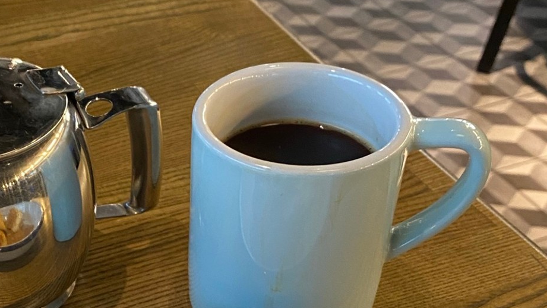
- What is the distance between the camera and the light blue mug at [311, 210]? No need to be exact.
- The light blue mug at [311, 210] sits about 50 cm away.
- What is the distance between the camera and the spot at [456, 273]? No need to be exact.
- The spot at [456, 273] sits about 61 cm away.
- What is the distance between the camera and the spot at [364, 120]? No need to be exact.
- The spot at [364, 120] sits about 54 cm away.
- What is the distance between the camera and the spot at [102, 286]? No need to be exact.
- The spot at [102, 286] sits about 61 cm away.
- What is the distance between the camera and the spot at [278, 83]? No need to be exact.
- The spot at [278, 83] sits about 55 cm away.
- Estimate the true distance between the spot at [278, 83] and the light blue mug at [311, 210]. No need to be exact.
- Somewhere around 8 cm.
